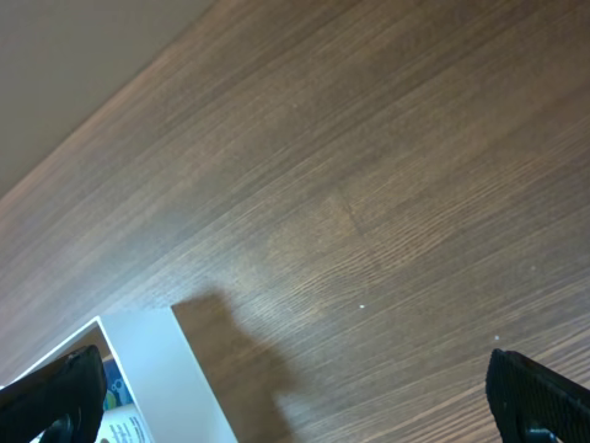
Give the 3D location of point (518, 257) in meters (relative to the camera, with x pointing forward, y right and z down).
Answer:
(0.341, 0.195, 0.032)

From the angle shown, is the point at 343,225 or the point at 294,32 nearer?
the point at 343,225

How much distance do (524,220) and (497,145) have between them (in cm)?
7.2

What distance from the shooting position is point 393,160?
390 mm

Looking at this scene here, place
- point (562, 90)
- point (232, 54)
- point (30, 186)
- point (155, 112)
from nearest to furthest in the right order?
point (562, 90) < point (232, 54) < point (155, 112) < point (30, 186)

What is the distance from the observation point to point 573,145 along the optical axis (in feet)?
1.101

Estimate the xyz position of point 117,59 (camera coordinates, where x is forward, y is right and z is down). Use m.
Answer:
(0.490, -0.216, -0.197)

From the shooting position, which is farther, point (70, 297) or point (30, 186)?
point (30, 186)

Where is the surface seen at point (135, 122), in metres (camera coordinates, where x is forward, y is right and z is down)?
(0.515, -0.204, -0.127)

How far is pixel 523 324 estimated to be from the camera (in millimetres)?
334

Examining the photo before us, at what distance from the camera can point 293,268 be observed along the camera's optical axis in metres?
0.415

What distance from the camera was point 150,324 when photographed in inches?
16.41

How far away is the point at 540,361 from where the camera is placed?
32.6cm

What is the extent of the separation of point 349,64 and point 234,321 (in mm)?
301

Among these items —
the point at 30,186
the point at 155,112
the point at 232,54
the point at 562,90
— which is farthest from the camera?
the point at 30,186

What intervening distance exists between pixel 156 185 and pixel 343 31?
0.281m

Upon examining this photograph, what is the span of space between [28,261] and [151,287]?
213mm

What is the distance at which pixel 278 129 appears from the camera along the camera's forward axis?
441 mm

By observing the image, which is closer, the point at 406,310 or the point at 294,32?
the point at 406,310

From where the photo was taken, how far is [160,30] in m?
0.487

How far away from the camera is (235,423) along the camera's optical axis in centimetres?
41.7

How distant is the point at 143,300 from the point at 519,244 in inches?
16.01

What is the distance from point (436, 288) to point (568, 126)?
0.599 ft
